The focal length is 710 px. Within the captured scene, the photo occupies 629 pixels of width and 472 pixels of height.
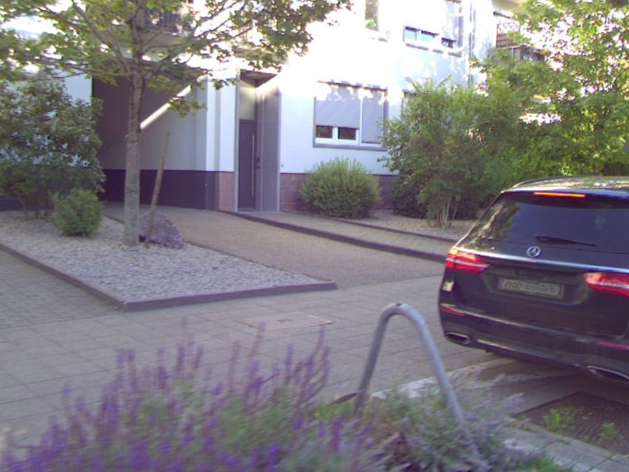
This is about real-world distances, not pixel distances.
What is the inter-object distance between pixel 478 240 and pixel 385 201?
50.3ft

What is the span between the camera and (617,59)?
1902 centimetres

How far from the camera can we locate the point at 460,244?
5.14 meters

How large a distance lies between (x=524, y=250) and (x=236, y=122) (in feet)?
41.1

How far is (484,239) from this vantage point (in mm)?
4985

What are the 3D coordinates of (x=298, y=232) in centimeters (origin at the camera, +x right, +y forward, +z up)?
(-30, 1361, 7)

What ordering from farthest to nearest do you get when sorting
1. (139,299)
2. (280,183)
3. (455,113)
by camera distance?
1. (280,183)
2. (455,113)
3. (139,299)

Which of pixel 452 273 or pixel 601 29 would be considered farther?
pixel 601 29

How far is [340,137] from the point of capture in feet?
62.7

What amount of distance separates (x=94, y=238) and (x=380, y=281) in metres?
4.45

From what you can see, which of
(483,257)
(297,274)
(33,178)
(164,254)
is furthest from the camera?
(33,178)

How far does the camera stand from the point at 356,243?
1287 cm

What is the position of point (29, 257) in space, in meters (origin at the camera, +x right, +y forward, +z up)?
(-3.64, 9.00, -0.26)

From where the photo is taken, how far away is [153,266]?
8.90 meters

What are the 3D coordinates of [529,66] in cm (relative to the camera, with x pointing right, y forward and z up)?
(588, 1938, 447)

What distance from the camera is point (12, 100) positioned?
11.3m

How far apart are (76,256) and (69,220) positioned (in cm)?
189

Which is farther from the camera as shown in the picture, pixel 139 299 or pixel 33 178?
pixel 33 178

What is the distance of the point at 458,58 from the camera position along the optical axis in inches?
867

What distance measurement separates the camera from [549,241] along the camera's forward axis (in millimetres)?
4567

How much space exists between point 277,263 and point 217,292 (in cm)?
244

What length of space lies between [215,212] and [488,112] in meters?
6.17

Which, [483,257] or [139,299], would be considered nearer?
[483,257]
